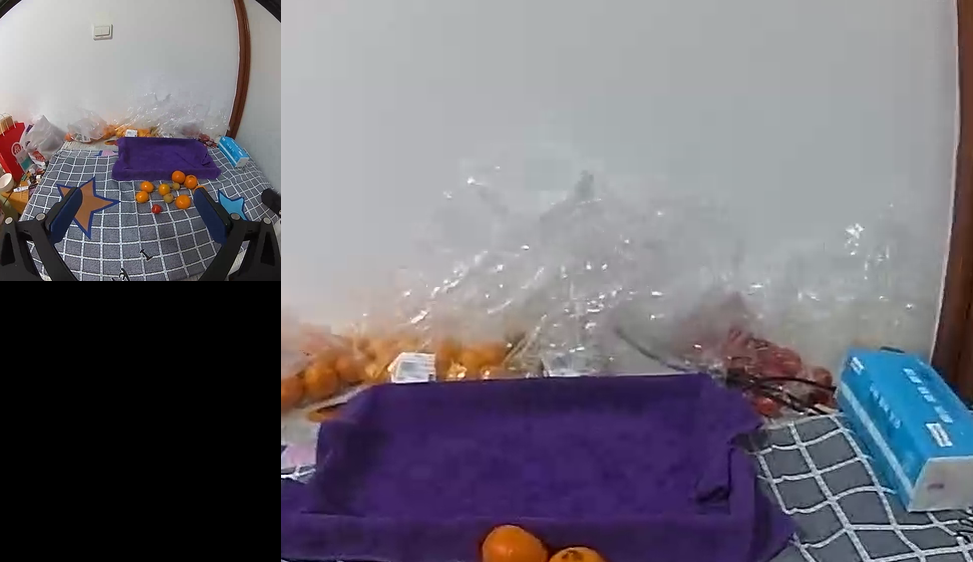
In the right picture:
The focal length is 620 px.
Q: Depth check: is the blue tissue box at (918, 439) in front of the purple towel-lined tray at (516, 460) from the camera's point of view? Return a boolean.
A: true
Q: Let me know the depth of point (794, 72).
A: Point (794, 72) sits about 657mm away.
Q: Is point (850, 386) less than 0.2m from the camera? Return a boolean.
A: false
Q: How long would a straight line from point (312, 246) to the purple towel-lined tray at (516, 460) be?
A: Close to 386mm.
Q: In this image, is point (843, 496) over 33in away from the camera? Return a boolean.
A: false
